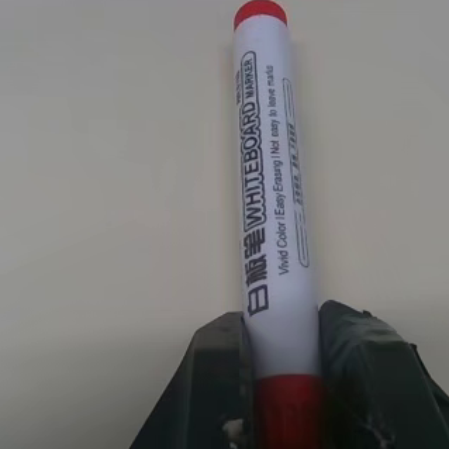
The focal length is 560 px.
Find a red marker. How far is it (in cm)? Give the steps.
Location: (277, 276)
Opposite edges: (244, 305), (317, 300)
Size in the image = √((317 - 244)² + (305 - 300)²) = 73 px
Physical size ≈ 1.3 cm
Distance from the camera = focal length · physical size / size in the image = 560 · 1.3 / 73 = 10.0 cm
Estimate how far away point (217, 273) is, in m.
0.115
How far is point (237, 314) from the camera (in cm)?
9.7
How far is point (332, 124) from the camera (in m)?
0.141
